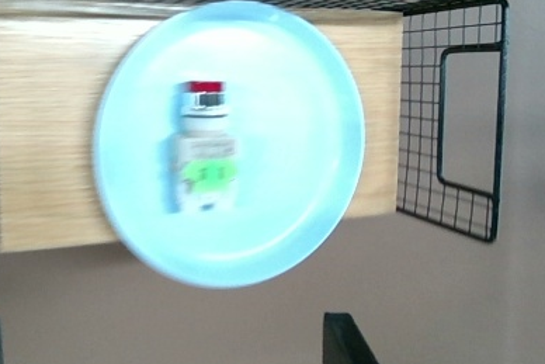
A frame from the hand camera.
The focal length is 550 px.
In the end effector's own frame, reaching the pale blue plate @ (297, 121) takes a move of 8 cm right, 4 cm up and 22 cm forward.
